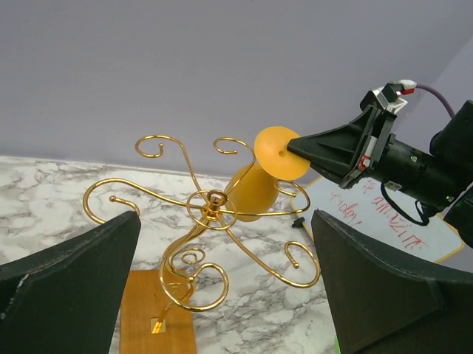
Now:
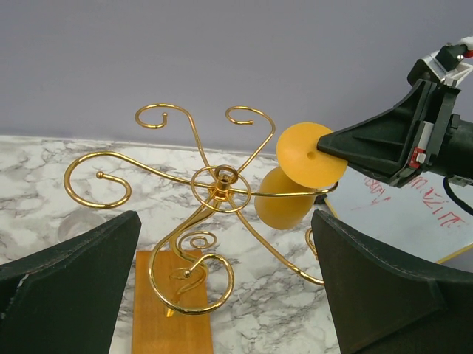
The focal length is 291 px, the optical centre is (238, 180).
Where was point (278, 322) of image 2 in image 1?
[260, 338]
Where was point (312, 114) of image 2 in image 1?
hidden
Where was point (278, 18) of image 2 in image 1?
[262, 61]
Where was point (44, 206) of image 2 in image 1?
[37, 224]
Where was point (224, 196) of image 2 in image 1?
[214, 216]
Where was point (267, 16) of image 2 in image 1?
[253, 59]
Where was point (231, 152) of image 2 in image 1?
[216, 177]
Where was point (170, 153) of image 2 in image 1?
[159, 176]
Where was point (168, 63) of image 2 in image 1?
[162, 95]
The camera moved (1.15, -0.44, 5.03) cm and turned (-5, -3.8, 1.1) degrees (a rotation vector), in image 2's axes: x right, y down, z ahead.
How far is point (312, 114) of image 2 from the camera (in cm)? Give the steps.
Match in image 1: hidden, so can't triangulate
Estimated depth: about 79.5 cm
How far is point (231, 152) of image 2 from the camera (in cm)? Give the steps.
Match in image 1: (216, 177)
Lens distortion: small
Without the rotation = (216, 177) rotated by (5, 3.8, -1.1) degrees = (235, 152)
Disparity in x = 235 - 231 = 4 px, too small to triangulate
Estimated depth: about 81.9 cm
